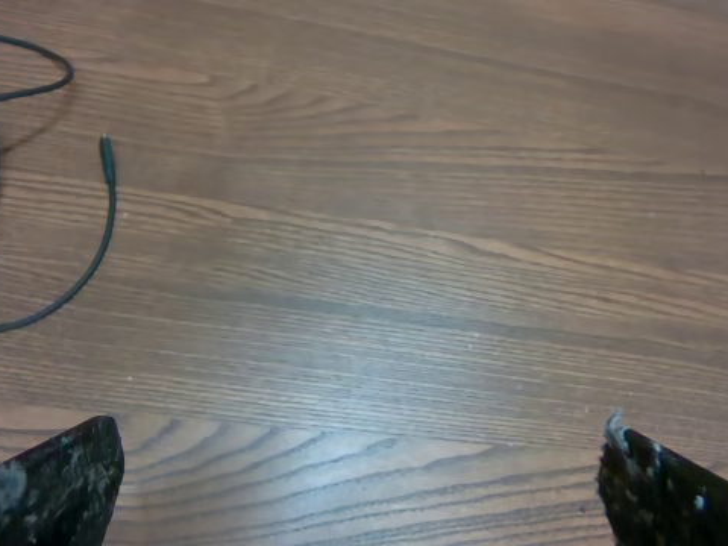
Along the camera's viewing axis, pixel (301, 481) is 12.1 inches out.
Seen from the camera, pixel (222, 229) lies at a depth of 14.4 inches.
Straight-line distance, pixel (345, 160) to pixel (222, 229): 4.7 inches.
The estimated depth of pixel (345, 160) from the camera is 16.2 inches.
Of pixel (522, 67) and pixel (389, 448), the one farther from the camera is pixel (522, 67).
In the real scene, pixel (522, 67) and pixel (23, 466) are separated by 21.1 inches, point to point.
